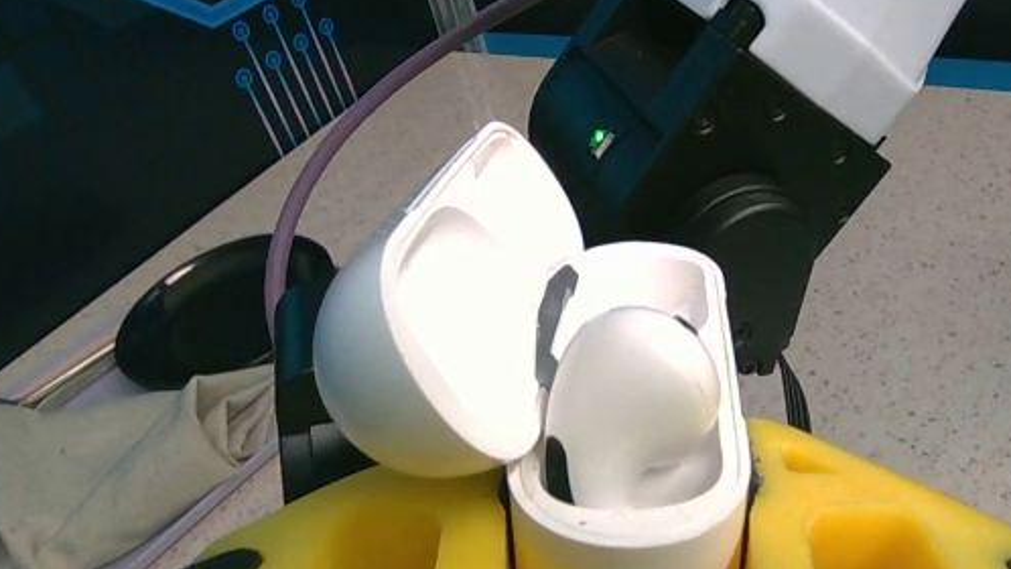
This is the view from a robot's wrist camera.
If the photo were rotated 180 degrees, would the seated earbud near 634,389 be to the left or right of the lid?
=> left
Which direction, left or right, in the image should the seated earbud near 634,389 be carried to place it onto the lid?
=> left
